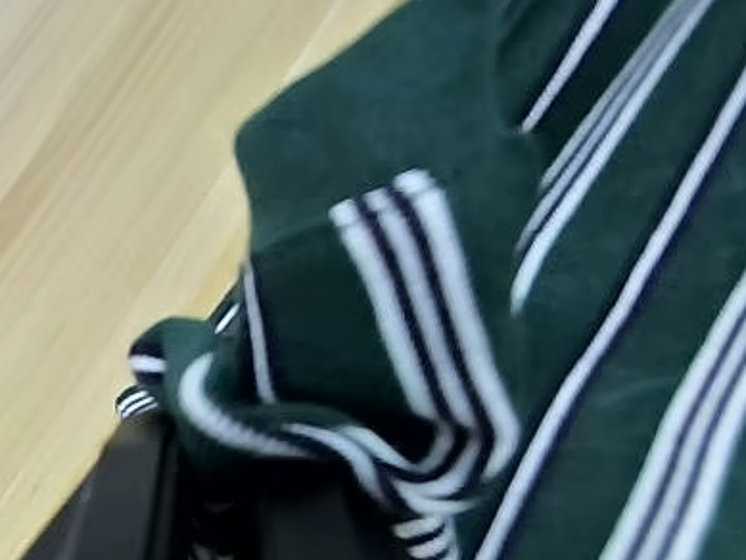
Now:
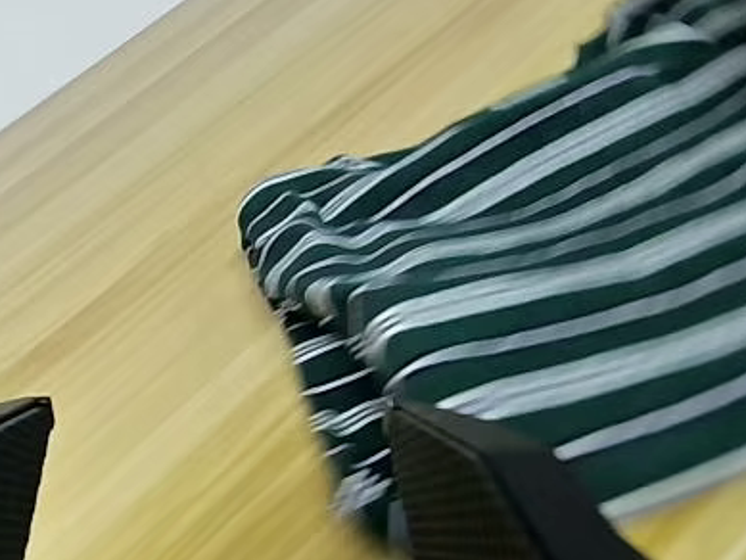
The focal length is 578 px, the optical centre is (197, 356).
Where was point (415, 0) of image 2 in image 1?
out of view
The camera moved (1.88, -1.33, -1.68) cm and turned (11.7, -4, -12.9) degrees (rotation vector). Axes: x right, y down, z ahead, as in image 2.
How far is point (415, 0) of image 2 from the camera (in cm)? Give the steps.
Same point in image 1: out of view, so can't triangulate
Depth ~ 42.7 cm
